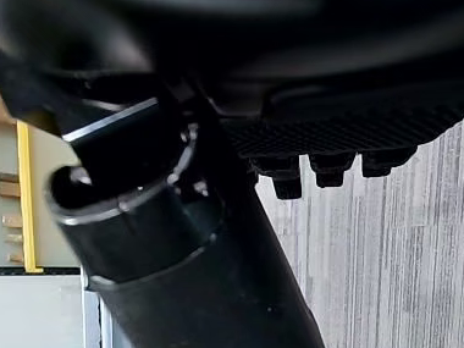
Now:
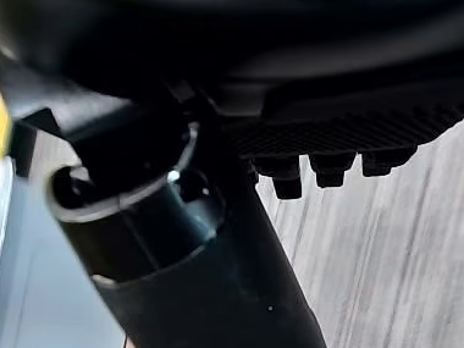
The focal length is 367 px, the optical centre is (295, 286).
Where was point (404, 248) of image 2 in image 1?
[387, 226]
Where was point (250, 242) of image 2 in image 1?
on the gripper
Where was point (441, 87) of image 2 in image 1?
on the gripper
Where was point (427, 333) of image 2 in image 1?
[412, 291]
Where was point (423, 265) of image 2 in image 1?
[401, 237]
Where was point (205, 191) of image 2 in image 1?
on the gripper
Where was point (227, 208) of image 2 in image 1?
on the gripper
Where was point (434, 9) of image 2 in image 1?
on the gripper
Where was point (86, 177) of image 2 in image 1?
on the gripper
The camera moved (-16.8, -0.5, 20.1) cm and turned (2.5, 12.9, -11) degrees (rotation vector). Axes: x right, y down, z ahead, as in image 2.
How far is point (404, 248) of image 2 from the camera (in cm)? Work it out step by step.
Same point in image 1: (387, 226)
Lens distortion: small
Corrected for the turn = (387, 226) rotated by (-2.5, -12.9, 11) degrees = (311, 254)
Disparity in x = 311 - 404 = -93 px
Pixels from centre = 311 - 295 = 16 px
Depth = (focal length * move right - pixels from centre * move ahead) / disparity = (367 * (-16.8) - 16 * 20.1) / (-93) = (-6165.6 - 321.6) / (-93) = -6487.2 / (-93) = 69.8 cm
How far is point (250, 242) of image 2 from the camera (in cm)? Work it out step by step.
Same point in image 1: it moves with the camera, so can't triangulate
Estimated depth ~ 6.2 cm
